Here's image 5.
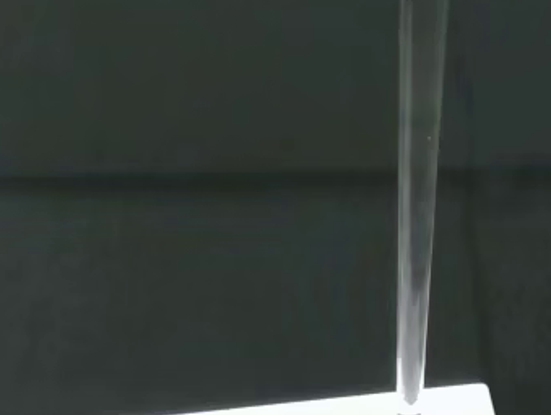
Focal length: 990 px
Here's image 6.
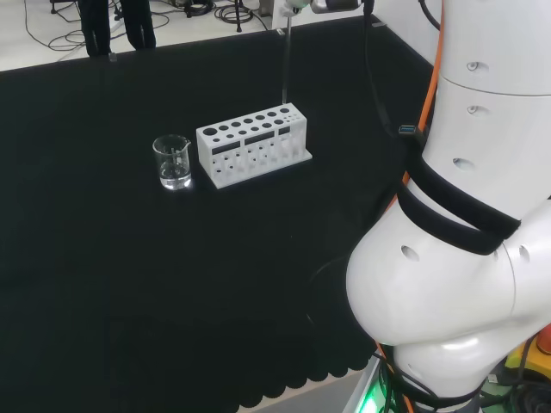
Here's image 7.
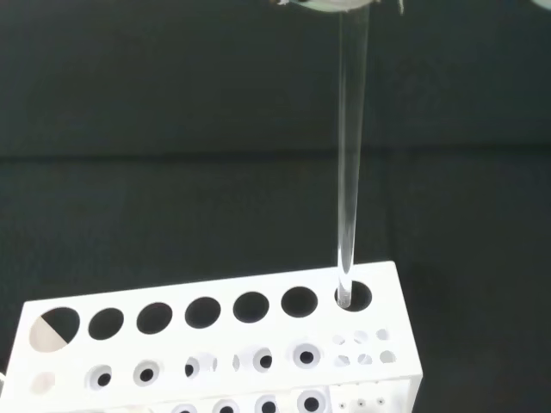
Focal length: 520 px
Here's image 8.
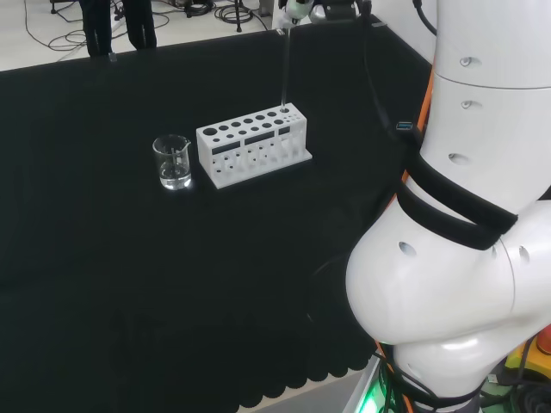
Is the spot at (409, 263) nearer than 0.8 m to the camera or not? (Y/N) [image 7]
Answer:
Y.
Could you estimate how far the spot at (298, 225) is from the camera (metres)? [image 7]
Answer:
0.452
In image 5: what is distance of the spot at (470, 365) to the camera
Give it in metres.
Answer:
0.442
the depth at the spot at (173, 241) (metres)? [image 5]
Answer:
0.503
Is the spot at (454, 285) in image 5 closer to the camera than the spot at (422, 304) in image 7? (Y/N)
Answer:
N.
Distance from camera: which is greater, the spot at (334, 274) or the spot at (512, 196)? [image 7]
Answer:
spot at (512, 196)
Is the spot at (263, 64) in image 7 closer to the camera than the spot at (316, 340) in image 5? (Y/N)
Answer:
N.
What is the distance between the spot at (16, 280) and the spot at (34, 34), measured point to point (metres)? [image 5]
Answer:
0.191
